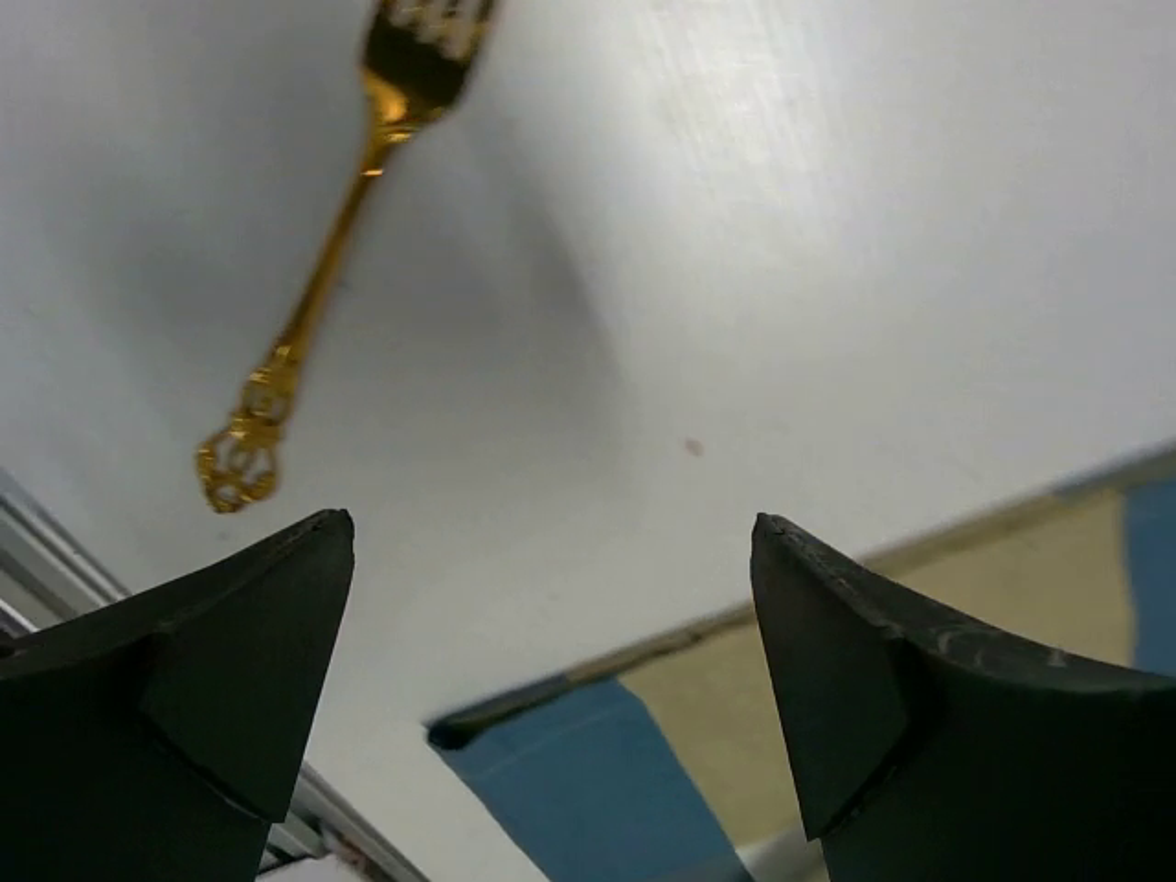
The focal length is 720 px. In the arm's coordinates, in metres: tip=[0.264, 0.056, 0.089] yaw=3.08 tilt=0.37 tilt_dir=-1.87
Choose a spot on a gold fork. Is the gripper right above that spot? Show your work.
Gold fork: at (423, 45)
Where the gripper would land: (534, 365)
Error right in the image ≈ -0.024 m
Error up in the image ≈ 0.087 m
Image right, in the arm's axes = (cos(yaw), sin(yaw)) = (cos(3.08), sin(3.08)) = (-0.998, 0.062)
Image up, in the arm's axes = (-sin(yaw), cos(yaw)) = (-0.062, -0.998)
Move = error right × image right + error up × image up = -0.024 × (-0.998, 0.062) + 0.087 × (-0.062, -0.998) = (0.019, -0.088) m
New position = tip + move = (0.264, 0.056) + (0.019, -0.088) = (0.283, -0.032) m
Length of the move = √(0.019² + (-0.088)²) = 0.090 m
Lined up (within 0.02 m)? 0.090 ≥ 0.02, so no
